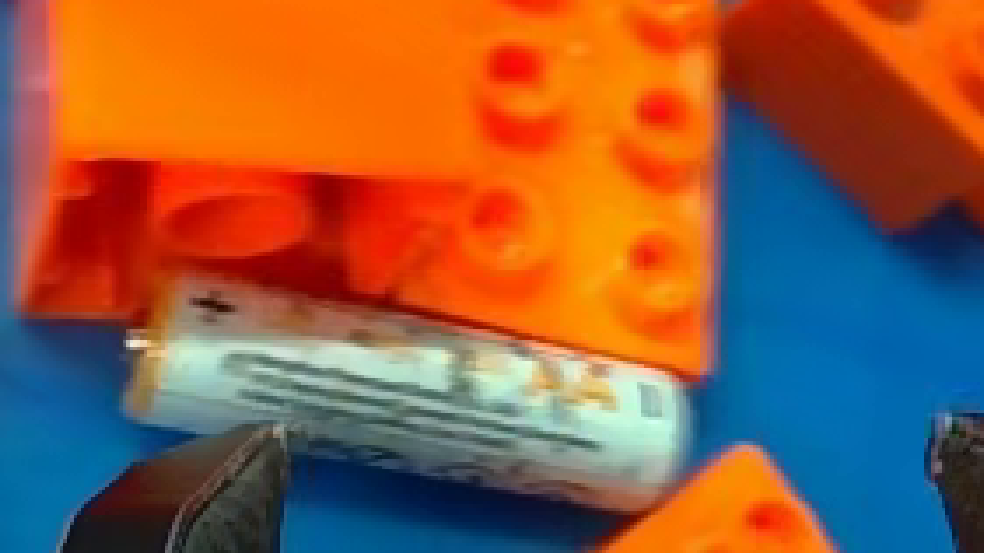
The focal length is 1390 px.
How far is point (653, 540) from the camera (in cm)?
12.2
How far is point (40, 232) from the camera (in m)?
0.10
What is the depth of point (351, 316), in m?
0.12
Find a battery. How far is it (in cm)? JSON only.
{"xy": [386, 390], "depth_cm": 11.9}
